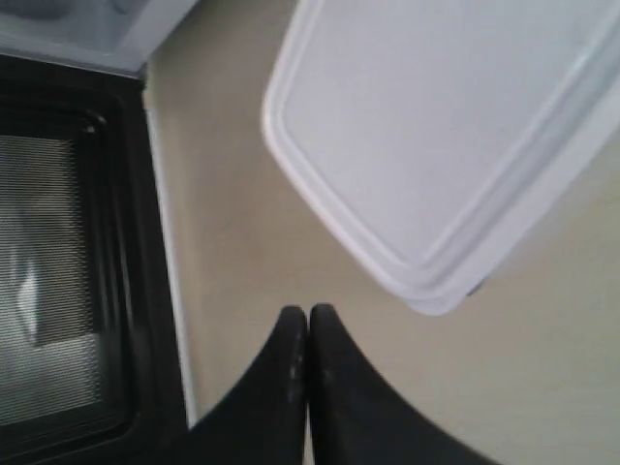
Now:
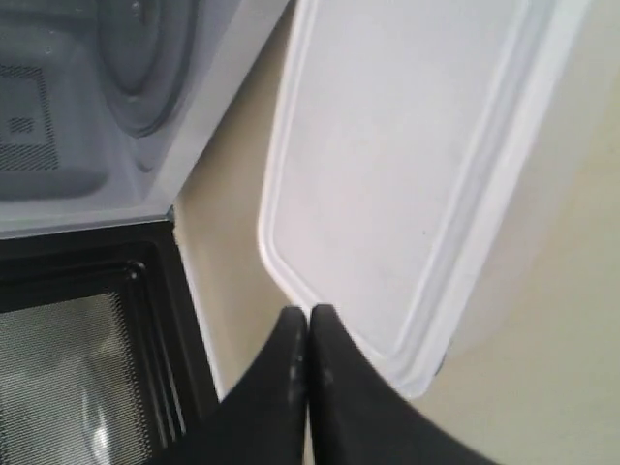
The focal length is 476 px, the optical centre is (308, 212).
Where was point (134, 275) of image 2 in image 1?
[91, 128]
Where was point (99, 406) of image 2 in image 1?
[36, 262]
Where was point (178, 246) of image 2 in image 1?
[146, 111]
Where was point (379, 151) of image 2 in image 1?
[466, 21]
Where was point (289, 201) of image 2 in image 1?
[317, 70]
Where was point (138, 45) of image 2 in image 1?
out of view
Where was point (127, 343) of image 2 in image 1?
[75, 202]
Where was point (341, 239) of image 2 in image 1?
[379, 126]
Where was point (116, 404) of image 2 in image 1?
[56, 263]
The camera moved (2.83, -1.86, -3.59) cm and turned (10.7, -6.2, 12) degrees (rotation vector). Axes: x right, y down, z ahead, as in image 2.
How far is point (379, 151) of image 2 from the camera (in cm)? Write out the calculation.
Same point in image 1: (466, 21)
Lens distortion: small
Without the rotation = (466, 21) rotated by (-10.7, 6.2, -12) degrees = (480, 80)
Disparity in x = 480 - 379 = 101 px
Pixels from centre = 480 - 308 = 172 px
Depth = (focal length * move right - pixels from centre * move ahead) / disparity = (476 * 2.83 - 172 * (-3.59)) / 101 = (1347.08 - (-617.48)) / 101 = 1964.56 / 101 = 19.5 cm
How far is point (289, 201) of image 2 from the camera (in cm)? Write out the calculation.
Same point in image 1: (317, 70)
Lens distortion: small
Without the rotation = (317, 70) rotated by (-10.7, 6.2, -12) degrees = (348, 158)
Disparity in x = 348 - 289 = 59 px
Pixels from centre = 348 - 308 = 40 px
Depth = (focal length * move right - pixels from centre * move ahead) / disparity = (476 * 2.83 - 40 * (-3.59)) / 59 = (1347.08 - (-143.6)) / 59 = 1490.68 / 59 = 25.3 cm
